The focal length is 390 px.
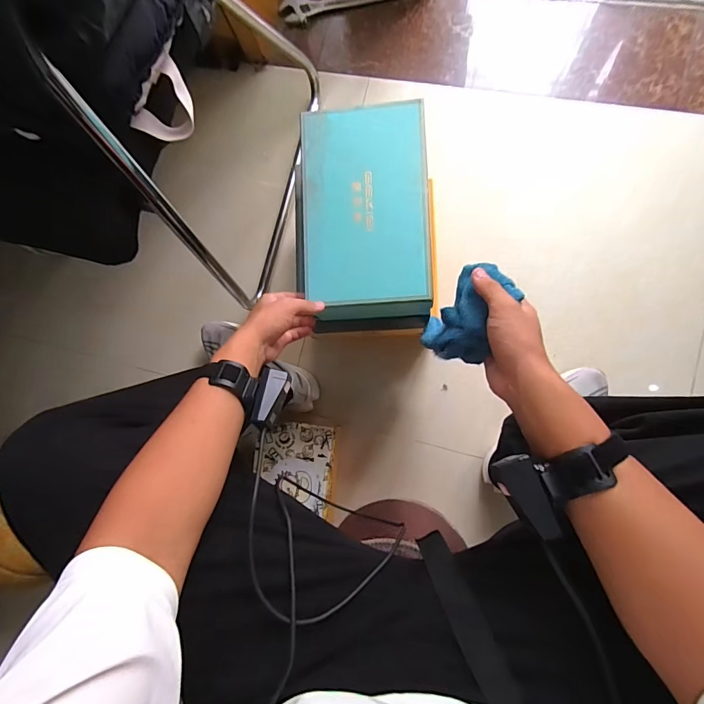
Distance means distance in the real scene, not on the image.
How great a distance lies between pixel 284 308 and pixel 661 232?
2.682 ft

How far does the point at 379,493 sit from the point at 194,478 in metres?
0.552

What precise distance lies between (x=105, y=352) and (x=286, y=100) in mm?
805

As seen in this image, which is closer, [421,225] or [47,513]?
[47,513]

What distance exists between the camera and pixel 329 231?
572 millimetres

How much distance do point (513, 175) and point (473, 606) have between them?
0.845 meters

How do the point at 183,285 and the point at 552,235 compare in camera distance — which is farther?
the point at 183,285

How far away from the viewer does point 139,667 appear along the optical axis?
0.248 meters

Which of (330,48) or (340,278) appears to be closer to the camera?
(340,278)

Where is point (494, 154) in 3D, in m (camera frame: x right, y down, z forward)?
(0.323, -0.443, 0.884)

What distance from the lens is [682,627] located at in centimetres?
26.2

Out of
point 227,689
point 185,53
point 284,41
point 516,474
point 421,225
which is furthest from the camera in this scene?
point 185,53

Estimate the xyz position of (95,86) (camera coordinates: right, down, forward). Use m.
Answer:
(-0.264, -0.273, 0.417)

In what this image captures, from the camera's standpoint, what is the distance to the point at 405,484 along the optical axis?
2.730ft

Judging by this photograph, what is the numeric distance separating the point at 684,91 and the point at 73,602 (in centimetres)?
131.2

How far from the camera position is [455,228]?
847 mm

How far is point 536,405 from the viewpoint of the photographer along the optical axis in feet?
1.120

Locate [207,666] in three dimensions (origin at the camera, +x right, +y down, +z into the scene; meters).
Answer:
(-0.149, 0.327, 0.391)

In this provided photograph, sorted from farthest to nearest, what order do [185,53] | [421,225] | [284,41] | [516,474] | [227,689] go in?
[185,53]
[284,41]
[421,225]
[227,689]
[516,474]

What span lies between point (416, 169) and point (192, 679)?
670 mm

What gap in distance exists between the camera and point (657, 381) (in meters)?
0.766

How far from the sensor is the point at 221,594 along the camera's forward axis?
409 millimetres

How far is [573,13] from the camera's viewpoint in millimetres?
901
